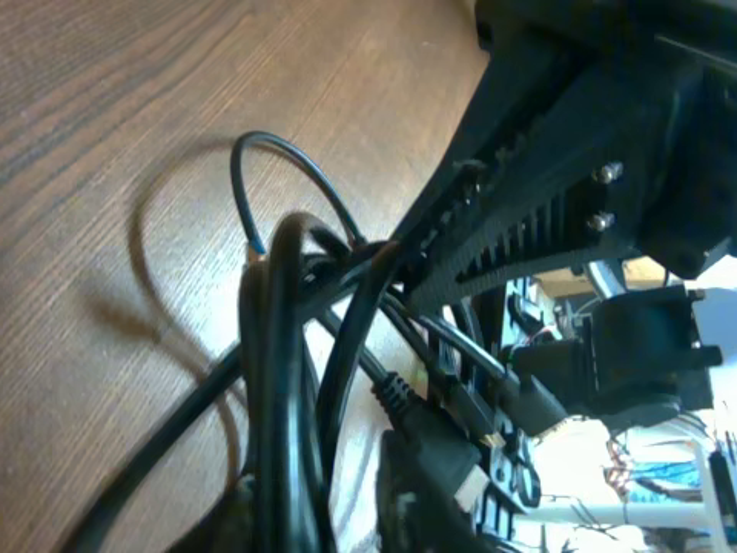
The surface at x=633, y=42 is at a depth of 12 cm.
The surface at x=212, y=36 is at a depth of 30 cm.
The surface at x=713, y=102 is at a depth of 13 cm.
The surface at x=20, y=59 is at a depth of 21 cm.
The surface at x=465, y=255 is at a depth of 14 cm.
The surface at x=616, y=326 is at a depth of 36 cm.
